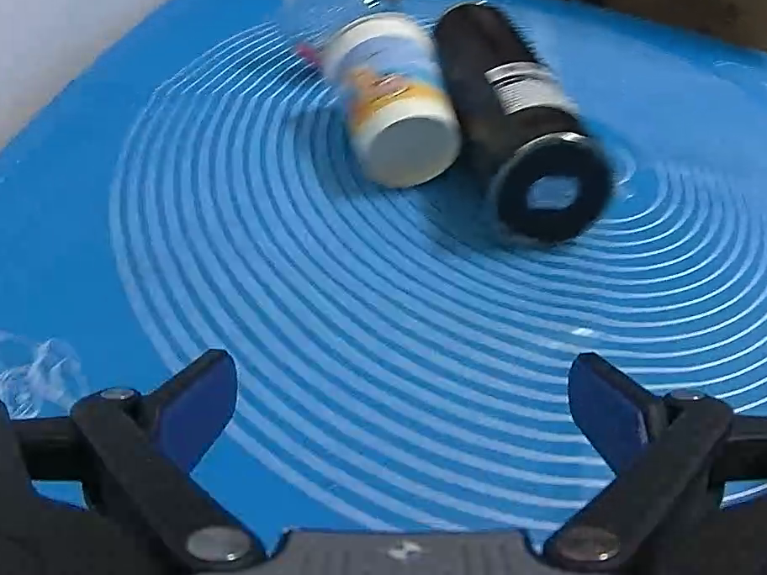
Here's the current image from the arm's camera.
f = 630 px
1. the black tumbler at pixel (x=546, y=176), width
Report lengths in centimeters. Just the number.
6.2
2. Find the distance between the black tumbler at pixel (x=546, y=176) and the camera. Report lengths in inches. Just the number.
11.8
